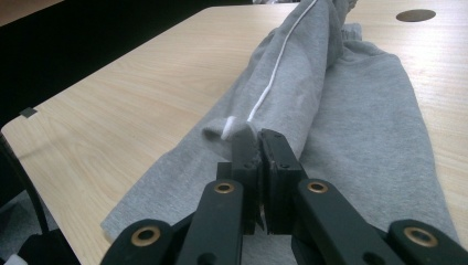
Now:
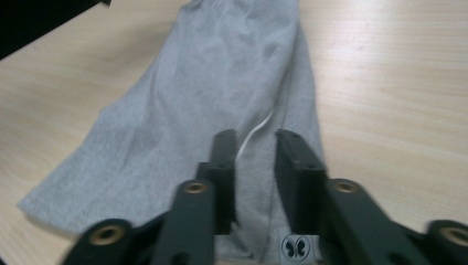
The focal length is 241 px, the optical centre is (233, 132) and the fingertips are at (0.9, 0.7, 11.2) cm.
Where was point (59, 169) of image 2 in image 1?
[132, 189]
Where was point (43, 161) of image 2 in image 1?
[128, 183]
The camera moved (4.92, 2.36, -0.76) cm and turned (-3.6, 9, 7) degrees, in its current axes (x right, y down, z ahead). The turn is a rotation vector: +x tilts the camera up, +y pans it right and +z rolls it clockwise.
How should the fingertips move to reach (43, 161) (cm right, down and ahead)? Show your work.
Match in image 1: (128, 183)
Lens distortion: small
Without the rotation = (128, 183) rotated by (3.6, -9, -7) degrees = (88, 187)
Shift in x = 88 - 43 = 45 px
Pixels from centre = 88 - 233 = -145 px
Depth = (focal length · move right - pixels from centre · move ahead) / shift = (241 · 4.92 - (-145) · (-0.76)) / 45 = (1185.72 - 110.2) / 45 = 1075.52 / 45 = 23.9 cm
Right of the camera ≈ -19.1 cm
Down from the camera ≈ 3.0 cm
Offset = (right, down, depth) - fingertips = (-19.1, 3.0, 23.9) - (0.9, 0.7, 11.2) = (-20.0, 2.3, 12.7) cm
Between the fingers? no
